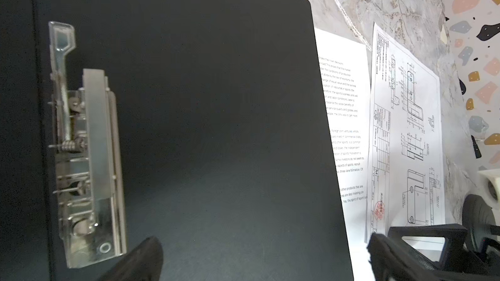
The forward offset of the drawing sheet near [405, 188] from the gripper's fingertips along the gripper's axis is 6.8 inches.
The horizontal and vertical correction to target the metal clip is 4.1 inches left and 0.1 inches up.
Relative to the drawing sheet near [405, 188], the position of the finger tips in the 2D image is lower.
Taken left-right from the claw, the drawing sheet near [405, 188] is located 8.1 inches right.
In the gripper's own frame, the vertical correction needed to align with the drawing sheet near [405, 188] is 4.7 inches down.
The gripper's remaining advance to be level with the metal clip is 1.3 inches.
